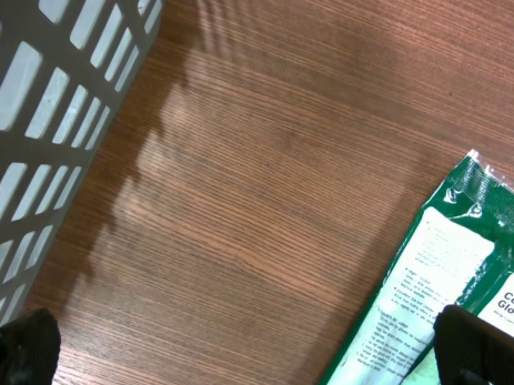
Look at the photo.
the packet located at <489, 259> offset from gripper (L/R) = Right: 17 cm.
the packet located at <489, 259> forward separation from the gripper tips along the approach axis = 13 cm.
